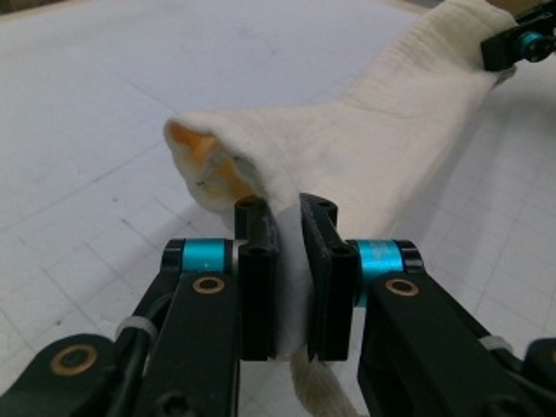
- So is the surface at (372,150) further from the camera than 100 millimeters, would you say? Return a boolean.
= true
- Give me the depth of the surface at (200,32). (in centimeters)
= 33.7
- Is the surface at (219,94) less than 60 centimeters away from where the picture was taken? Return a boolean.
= true
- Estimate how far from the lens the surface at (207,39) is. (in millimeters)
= 327
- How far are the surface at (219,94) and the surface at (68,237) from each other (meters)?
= 0.148
